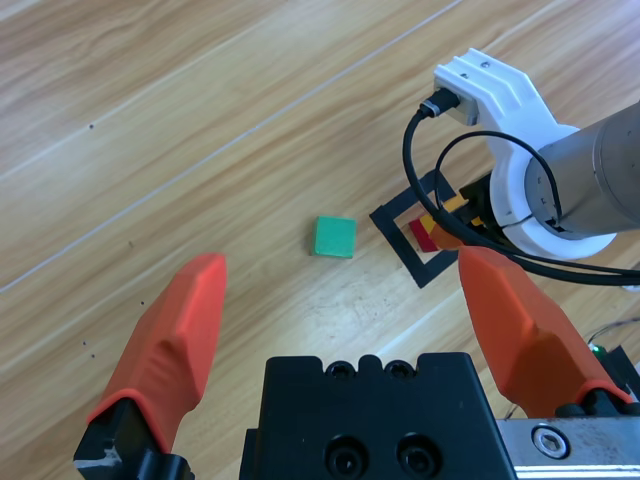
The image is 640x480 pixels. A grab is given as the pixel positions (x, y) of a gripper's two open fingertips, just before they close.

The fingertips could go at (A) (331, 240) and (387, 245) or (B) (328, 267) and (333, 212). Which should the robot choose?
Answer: B

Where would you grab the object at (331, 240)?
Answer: [[302, 235], [358, 242]]

